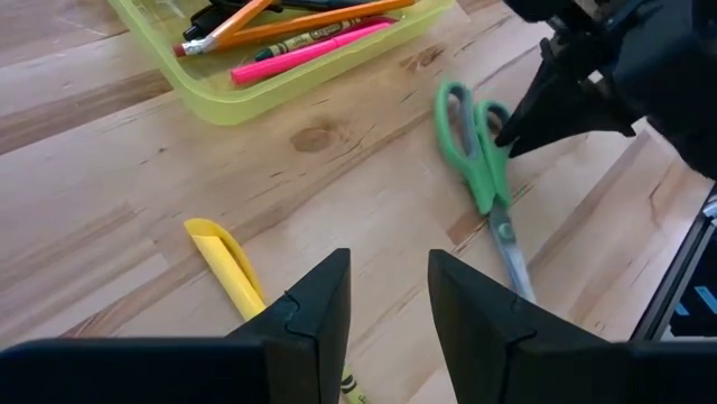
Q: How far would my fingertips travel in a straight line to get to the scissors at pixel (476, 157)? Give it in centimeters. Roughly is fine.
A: 18
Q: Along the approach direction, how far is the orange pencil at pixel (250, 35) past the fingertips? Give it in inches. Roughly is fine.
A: 6
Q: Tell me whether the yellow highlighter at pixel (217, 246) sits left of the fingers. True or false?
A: true
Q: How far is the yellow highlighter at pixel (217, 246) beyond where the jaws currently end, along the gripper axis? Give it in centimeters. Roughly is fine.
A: 7
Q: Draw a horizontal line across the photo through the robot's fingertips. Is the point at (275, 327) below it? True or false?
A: true
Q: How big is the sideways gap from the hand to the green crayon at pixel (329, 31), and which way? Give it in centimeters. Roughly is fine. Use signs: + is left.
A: 3
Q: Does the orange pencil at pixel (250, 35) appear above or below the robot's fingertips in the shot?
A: above
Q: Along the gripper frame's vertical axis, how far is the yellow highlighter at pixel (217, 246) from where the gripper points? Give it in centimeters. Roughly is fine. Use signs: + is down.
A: 3
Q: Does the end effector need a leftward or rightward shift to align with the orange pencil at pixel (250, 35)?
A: left
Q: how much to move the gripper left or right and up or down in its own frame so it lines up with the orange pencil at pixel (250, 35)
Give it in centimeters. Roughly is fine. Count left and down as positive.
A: [8, -8]
